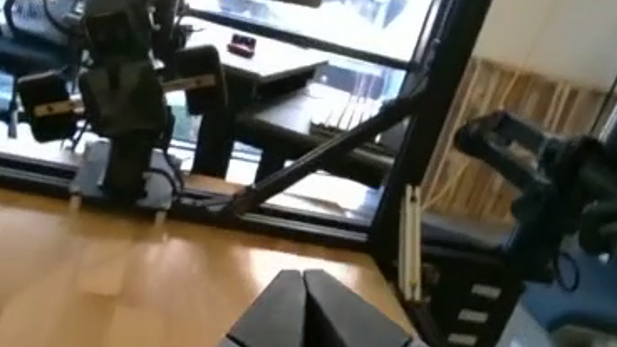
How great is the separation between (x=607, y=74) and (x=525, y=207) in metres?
3.352

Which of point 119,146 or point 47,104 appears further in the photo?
point 119,146

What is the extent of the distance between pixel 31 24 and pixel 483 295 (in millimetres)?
2634

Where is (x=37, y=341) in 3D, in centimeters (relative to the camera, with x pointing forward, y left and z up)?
(42.1, 22.5, -13.9)

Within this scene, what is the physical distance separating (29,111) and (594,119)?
13.195 ft

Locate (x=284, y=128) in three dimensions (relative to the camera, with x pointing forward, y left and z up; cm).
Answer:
(105.1, 5.1, 8.6)

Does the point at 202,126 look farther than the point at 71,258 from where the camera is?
Yes

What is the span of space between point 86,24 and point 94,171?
0.278 meters

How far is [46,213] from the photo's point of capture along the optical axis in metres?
0.621

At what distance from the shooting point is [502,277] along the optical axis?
828 mm

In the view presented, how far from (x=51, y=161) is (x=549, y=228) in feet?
2.360

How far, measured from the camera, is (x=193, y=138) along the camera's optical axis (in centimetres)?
105.4

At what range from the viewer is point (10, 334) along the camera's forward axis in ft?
1.370

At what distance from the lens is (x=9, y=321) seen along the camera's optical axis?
0.431 metres

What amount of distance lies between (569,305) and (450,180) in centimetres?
215.0

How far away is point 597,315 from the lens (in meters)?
1.614

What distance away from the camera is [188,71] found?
0.511 meters

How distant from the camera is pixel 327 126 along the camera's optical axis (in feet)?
3.566

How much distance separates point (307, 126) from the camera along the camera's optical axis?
1.094m

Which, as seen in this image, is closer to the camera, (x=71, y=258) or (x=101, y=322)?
(x=101, y=322)

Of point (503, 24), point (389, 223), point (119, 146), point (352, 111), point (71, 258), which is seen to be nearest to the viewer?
point (71, 258)

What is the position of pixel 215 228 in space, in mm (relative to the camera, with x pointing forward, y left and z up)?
(716, 126, -74)

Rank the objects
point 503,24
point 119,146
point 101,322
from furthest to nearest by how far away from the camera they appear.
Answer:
1. point 503,24
2. point 119,146
3. point 101,322
